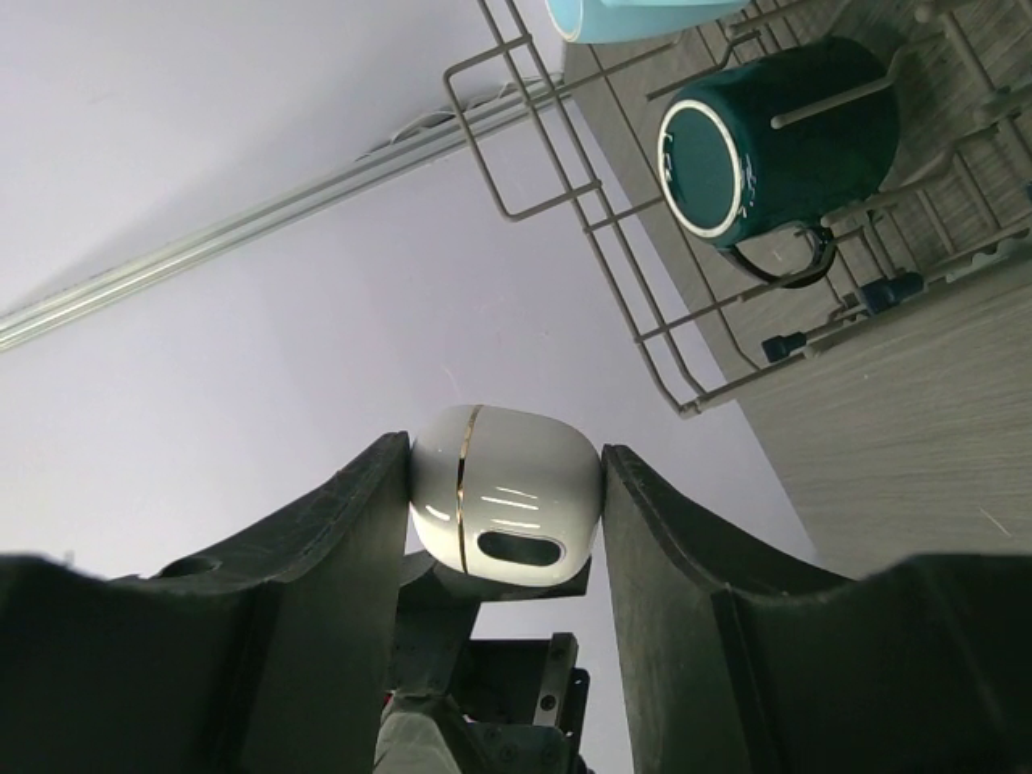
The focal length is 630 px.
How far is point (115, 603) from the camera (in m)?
0.042
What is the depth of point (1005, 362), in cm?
33.9
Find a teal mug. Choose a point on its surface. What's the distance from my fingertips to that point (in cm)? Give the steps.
Where the fingertips would meet: pixel (506, 462), depth: about 14.9 cm
Teal mug: pixel (744, 178), depth: about 28.7 cm
Ahead = object depth - fingertip depth = 28.7 - 14.9 = 13.8 cm
Right of the fingertips: about 10.6 cm
Down from the fingertips: about -11.3 cm
Straight-line distance = sqrt(ahead^2 + right^2 + down^2) = sqrt(13.8^2 + 10.6^2 + (-11.3)^2) = 20.7 cm
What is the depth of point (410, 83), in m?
0.750
